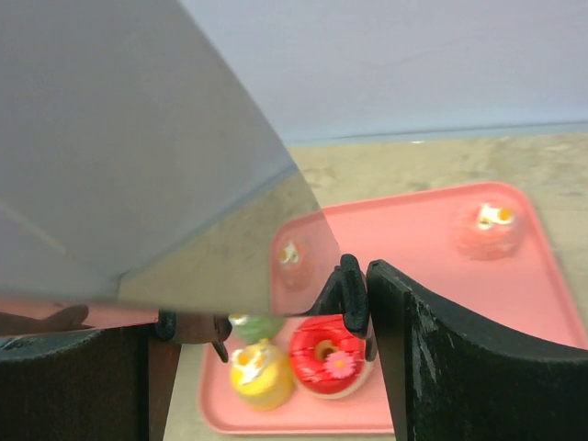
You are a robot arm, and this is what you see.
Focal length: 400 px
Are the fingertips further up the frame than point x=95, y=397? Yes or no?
Yes.

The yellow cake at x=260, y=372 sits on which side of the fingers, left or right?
Left, judging by the image.

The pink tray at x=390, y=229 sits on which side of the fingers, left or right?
Right, judging by the image.

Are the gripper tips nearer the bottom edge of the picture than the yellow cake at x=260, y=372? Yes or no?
No.

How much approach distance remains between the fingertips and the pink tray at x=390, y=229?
Around 165 mm to go.

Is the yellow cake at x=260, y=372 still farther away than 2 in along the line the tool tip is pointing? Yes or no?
no

